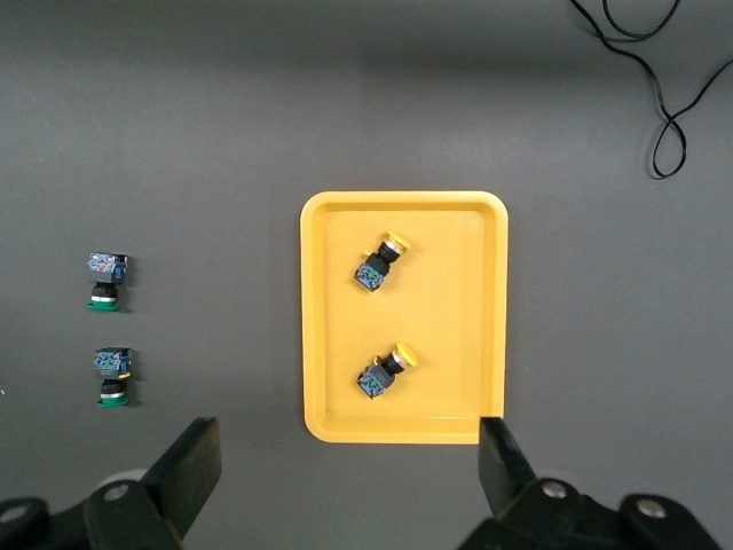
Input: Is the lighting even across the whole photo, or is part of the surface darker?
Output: It is uneven, with a darker shadowy band along the top of the surface.
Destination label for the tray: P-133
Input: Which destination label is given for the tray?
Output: The tray's destination label is P-133.
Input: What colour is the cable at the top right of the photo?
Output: The cable is black.
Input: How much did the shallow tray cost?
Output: The photo can't tell us what the tray cost.
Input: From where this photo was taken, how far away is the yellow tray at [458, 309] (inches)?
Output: About 23.7 in.
